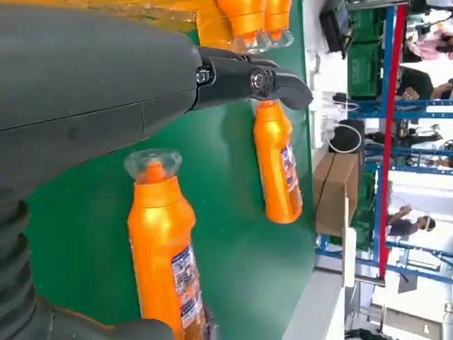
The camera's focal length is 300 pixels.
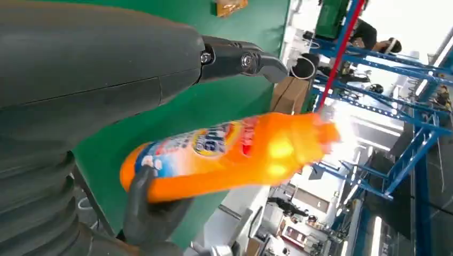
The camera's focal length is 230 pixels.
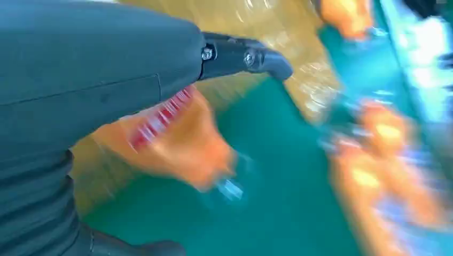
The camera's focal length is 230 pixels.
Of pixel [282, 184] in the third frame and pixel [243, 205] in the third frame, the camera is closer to pixel [243, 205] in the third frame.
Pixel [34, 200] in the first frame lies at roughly 27.2 centimeters from the camera.
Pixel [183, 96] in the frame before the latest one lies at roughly 47.7 centimeters from the camera.
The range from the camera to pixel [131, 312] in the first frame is 37.8 centimeters.
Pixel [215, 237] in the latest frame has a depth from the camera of 25.3 centimeters.
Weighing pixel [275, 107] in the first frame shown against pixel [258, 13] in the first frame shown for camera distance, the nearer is pixel [258, 13] in the first frame shown.
